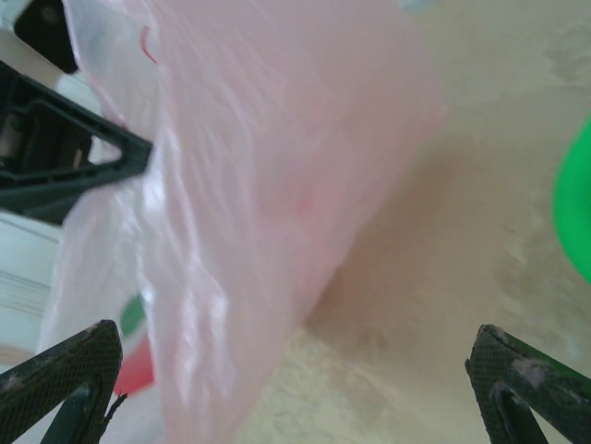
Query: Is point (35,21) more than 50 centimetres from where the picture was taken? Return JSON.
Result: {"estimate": false}
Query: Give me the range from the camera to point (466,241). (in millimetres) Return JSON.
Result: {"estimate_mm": 305}
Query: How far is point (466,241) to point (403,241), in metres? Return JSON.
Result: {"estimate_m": 0.064}
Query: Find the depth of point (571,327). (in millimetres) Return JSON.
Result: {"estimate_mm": 225}
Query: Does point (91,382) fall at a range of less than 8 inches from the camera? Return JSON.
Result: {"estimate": true}
